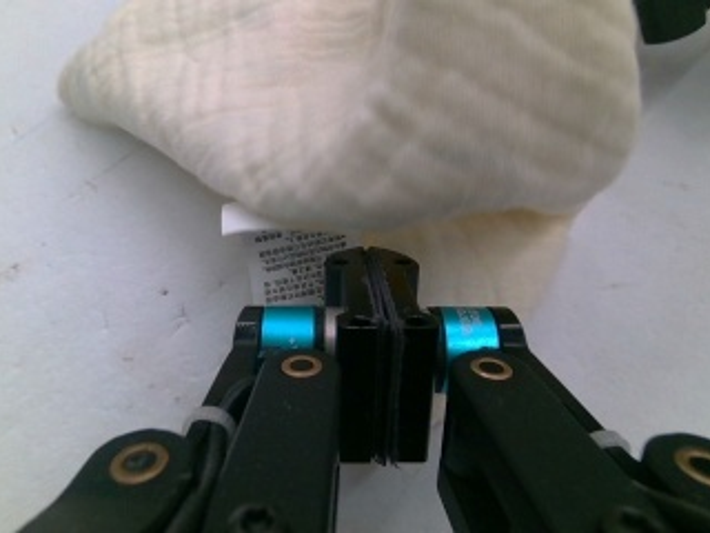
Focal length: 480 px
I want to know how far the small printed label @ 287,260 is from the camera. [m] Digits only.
0.120
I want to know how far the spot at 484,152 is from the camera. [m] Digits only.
0.106
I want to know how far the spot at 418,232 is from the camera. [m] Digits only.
0.131
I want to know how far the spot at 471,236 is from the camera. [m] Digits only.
0.142
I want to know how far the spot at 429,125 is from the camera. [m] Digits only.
0.102
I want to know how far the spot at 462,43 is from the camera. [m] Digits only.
0.095
